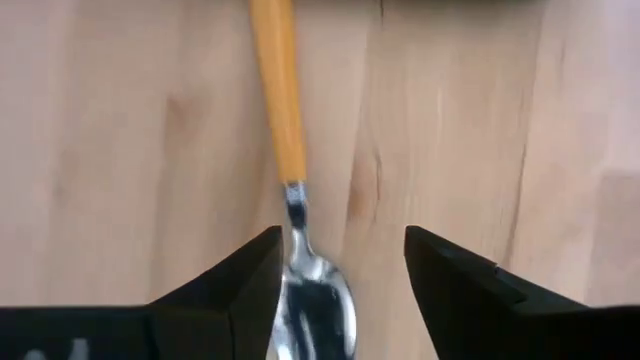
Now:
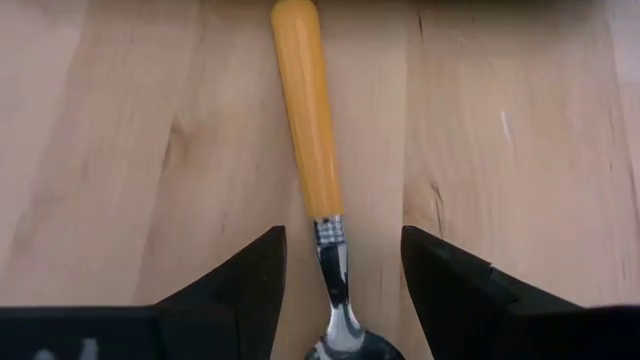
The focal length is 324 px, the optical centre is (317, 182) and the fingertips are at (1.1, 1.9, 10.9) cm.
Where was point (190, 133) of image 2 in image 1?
[184, 106]
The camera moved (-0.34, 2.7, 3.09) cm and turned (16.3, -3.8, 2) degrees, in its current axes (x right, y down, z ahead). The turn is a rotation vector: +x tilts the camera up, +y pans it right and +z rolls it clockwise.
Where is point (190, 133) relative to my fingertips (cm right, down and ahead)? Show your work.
Match in image 1: (184, 106)
Lens distortion: small
Without the rotation = (184, 106) rotated by (-16.3, 3.8, -2) degrees = (210, 204)
Parallax in y = 204 - 133 = 71 px
Pixels from centre = 204 - 182 = 22 px
Depth = (focal length * move down - pixels from centre * move ahead) / parallax = (324 * 2.7 - 22 * 3.09) / 71 = (874.8 - 67.98) / 71 = 806.82 / 71 = 11.4 cm
Right of the camera = (x - centre x) * depth / focal length = (190 - 317) * 11.4 / 324 = -4.5 cm
Down from the camera = (y - centre y) * depth / focal length = (133 - 182) * 11.4 / 324 = -1.7 cm
Offset = (right, down, depth) - fingertips = (-4.5, -1.7, 11.4) - (1.1, 1.9, 10.9) = (-5.6, -3.6, 0.5) cm
Between the fingers? no
